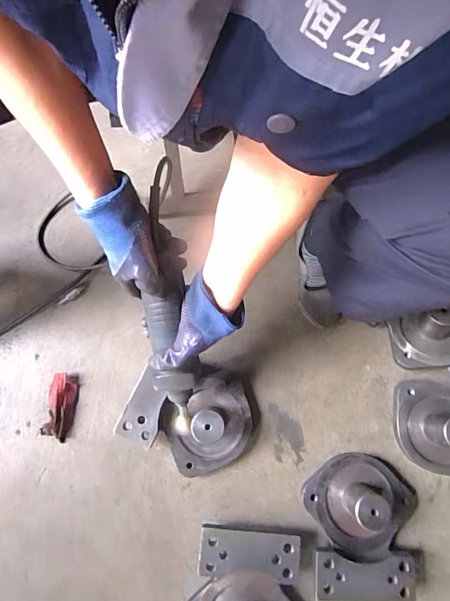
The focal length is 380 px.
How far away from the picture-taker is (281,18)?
17.0 centimetres

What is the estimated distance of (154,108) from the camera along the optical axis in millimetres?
204

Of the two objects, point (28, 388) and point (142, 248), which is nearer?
point (142, 248)

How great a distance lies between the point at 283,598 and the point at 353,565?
0.114m

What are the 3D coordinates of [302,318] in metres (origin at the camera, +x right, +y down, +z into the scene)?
(0.136, 0.031, 0.670)

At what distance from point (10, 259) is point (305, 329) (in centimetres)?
54.0

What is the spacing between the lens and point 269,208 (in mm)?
343

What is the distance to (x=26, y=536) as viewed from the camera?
0.599 metres

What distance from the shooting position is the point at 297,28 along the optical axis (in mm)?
165

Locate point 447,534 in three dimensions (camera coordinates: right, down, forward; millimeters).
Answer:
(347, 363, 594)

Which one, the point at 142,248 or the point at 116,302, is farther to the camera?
the point at 116,302

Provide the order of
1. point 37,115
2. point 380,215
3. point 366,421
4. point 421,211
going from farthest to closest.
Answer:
1. point 366,421
2. point 37,115
3. point 380,215
4. point 421,211

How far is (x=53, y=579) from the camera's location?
0.588 meters

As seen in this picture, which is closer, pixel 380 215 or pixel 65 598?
pixel 380 215

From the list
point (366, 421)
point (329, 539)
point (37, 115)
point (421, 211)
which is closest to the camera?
point (421, 211)

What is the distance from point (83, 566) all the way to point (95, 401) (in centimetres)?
24.1

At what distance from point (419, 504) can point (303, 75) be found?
665 mm

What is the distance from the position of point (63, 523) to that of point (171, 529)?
0.545ft

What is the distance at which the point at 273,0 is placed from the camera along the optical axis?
16.8cm

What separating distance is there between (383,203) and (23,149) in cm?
67.5

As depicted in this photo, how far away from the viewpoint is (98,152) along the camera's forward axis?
381 millimetres

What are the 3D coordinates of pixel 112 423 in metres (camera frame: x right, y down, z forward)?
(-0.183, 0.200, 0.632)

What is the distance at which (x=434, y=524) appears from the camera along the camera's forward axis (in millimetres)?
596
